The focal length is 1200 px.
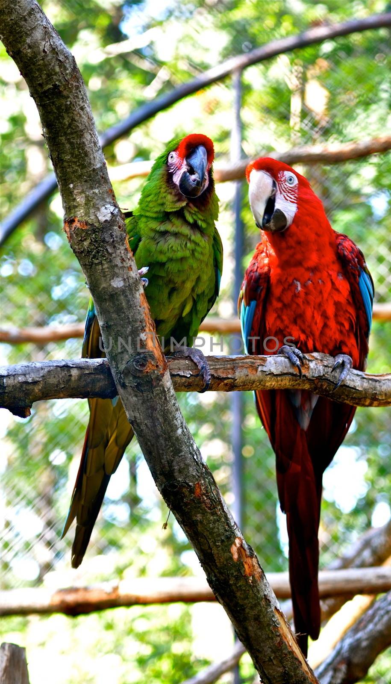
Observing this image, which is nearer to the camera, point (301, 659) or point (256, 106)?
point (301, 659)

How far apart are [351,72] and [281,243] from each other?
11.3 feet

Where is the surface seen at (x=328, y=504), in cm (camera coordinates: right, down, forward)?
(96, 118, 872)

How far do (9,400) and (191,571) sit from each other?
214 inches

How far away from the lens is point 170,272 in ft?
12.4

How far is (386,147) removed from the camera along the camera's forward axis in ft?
20.5

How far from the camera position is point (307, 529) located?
4203 millimetres

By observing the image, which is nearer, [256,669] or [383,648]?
[256,669]

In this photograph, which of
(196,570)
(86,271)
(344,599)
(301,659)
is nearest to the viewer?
(86,271)

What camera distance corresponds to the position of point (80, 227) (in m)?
2.41

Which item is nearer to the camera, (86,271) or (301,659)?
(86,271)

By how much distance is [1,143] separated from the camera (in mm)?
11234

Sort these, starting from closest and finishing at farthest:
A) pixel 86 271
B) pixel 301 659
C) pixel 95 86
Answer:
pixel 86 271 < pixel 301 659 < pixel 95 86

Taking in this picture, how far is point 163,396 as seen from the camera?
263 cm

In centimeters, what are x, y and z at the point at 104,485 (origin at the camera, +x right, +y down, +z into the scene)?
(-29, 46, 384)

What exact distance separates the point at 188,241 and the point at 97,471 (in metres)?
0.79

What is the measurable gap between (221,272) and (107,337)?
5.69 feet

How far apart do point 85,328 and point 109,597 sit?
51.8 inches

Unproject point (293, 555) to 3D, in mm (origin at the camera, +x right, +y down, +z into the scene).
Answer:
(335, 726, 4098)

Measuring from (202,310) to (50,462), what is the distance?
9.32 feet

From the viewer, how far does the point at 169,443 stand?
2.64 metres

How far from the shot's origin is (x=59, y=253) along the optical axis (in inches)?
304

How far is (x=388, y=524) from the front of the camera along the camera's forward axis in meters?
5.57
